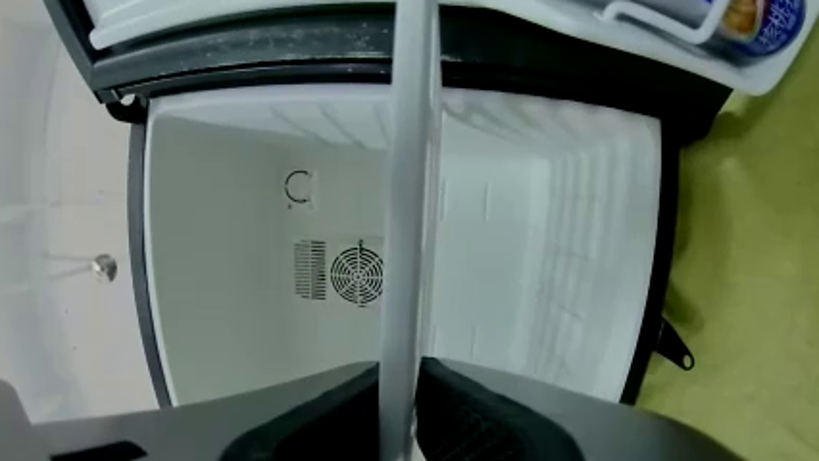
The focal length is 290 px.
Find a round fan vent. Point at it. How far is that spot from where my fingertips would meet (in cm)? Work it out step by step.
Where the fingertips would meet: at (390, 351), depth ≈ 10.7 cm
Round fan vent: at (358, 267), depth ≈ 41.0 cm
Ahead = object depth − fingertip depth = 41.0 − 10.7 = 30.3 cm
Right of the fingertips ≈ -6.4 cm
Down from the fingertips ≈ 2.3 cm
Straight-line distance = √(ahead² + right² + down²) = √(30.3² + (-6.4)² + 2.3²) = 31.1 cm
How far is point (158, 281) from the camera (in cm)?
20.8
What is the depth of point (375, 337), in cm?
42.1
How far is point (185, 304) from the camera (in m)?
0.241
